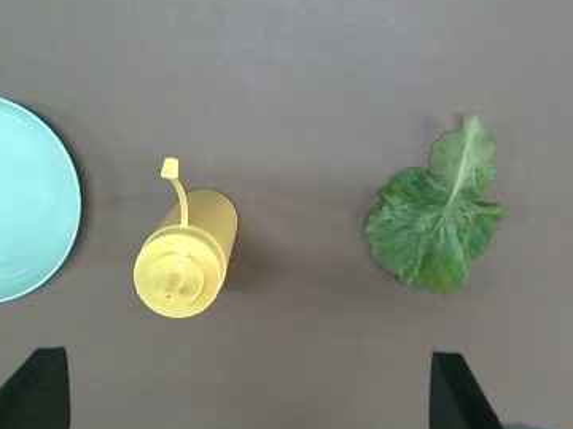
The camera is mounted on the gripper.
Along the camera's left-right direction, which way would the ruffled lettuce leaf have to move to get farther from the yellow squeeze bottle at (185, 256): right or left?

right

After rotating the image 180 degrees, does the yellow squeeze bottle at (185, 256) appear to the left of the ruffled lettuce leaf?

no

